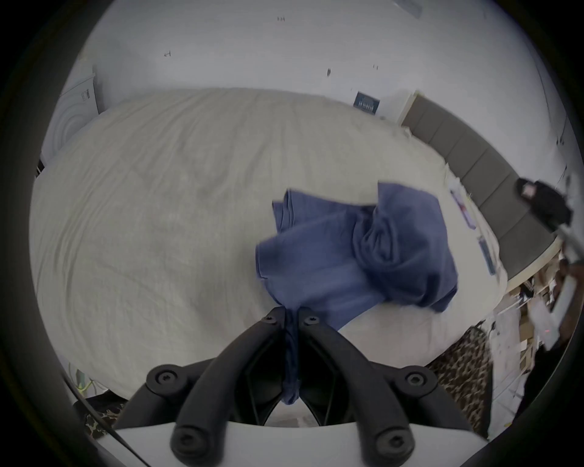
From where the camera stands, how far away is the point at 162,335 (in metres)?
0.12

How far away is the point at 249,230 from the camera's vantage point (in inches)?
8.13

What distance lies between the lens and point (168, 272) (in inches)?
6.06

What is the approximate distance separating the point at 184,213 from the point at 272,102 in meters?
0.57

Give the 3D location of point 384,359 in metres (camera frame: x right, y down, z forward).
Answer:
(0.111, 0.152, 0.153)

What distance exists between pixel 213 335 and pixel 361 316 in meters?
0.16

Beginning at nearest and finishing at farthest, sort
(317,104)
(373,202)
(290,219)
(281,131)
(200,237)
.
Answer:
(200,237) < (290,219) < (373,202) < (281,131) < (317,104)

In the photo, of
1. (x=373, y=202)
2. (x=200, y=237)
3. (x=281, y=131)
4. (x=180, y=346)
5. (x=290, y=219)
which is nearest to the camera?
(x=180, y=346)

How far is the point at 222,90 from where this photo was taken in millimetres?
600

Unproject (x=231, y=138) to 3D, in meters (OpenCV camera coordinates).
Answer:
(-0.126, -0.198, 0.308)

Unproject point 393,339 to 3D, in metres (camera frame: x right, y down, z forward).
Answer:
(0.127, 0.133, 0.167)

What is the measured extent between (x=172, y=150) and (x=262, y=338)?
35.5cm

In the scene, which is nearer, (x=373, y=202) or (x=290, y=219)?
(x=290, y=219)

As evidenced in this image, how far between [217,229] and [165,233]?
6.8 centimetres

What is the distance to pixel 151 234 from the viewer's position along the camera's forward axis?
6.64 inches

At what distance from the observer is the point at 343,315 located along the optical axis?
163 millimetres

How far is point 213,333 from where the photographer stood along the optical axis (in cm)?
13.7

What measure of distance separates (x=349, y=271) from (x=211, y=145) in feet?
1.06

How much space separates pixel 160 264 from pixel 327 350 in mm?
189

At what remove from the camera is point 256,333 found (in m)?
0.08

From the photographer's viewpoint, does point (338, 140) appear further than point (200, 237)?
Yes

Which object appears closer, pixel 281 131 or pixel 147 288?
pixel 147 288

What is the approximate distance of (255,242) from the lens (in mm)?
200
